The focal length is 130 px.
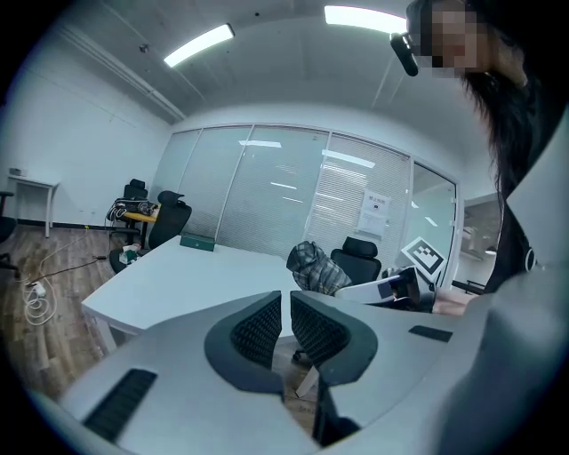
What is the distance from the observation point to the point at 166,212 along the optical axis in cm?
103.9

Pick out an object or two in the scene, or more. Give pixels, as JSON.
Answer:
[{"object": "umbrella", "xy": [314, 266]}]

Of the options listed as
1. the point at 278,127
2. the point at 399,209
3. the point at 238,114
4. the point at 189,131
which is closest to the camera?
the point at 399,209

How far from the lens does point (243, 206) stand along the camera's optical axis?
61.48 inches

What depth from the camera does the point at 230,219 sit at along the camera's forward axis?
5.188 ft

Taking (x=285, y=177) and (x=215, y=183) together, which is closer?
(x=285, y=177)

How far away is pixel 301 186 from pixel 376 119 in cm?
144.8

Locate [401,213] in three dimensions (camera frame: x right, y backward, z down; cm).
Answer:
(128.5, -121.6, -14.4)

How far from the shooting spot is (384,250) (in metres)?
1.236

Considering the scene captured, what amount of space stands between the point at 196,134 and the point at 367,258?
10.184 feet

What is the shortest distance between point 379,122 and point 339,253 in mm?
1818

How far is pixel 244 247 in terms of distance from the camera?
5.010ft

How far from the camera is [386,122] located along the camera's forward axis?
128.2 cm

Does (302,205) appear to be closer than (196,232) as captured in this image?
Yes

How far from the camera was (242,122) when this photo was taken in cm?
165.9

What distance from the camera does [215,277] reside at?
22.52 inches

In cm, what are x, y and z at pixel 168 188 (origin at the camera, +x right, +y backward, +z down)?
(-204.4, -186.7, -66.3)

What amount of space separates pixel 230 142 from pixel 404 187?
7.636 ft
